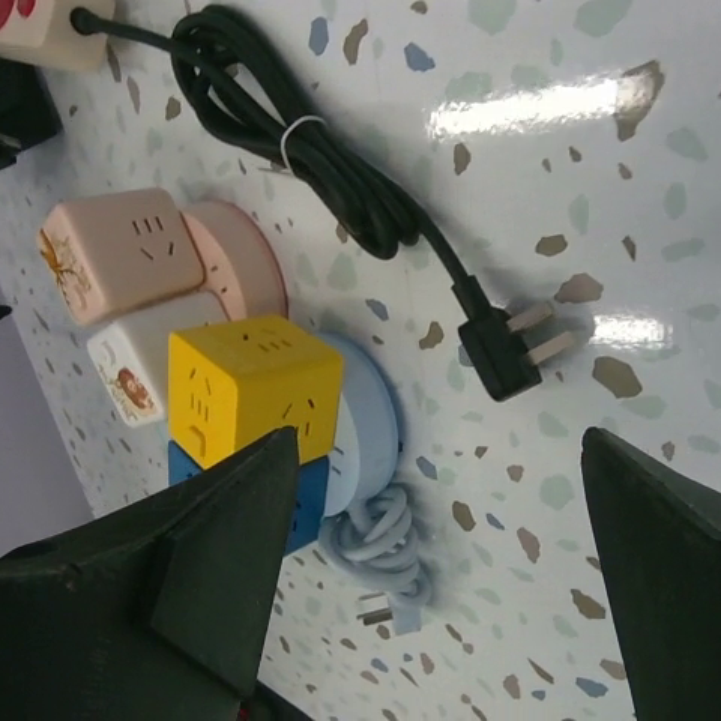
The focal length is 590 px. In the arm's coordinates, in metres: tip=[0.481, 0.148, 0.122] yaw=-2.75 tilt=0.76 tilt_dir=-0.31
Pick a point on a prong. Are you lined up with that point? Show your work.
Prong: pixel (541, 311)
Where the gripper would land, going straight down: (608, 323)
Offset right in the image ≈ -0.024 m
Offset up in the image ≈ 0.003 m
Image right, in the arm's axes = (cos(yaw), sin(yaw)) = (cos(-2.75), sin(-2.75)) = (-0.924, -0.382)
Image up, in the arm's axes = (-sin(yaw), cos(yaw)) = (0.382, -0.924)
Move = offset right · image right + offset up · image up = -0.024 · (-0.924, -0.382) + 0.003 · (0.382, -0.924) = (0.023, 0.006) m
Goal = tip + move = (0.481, 0.148) + (0.023, 0.006) = (0.504, 0.154) m
Distance to move = √(0.023² + 0.006²) = 0.024 m
Lined up (within 0.02 m)? 0.024 ≥ 0.02, so no
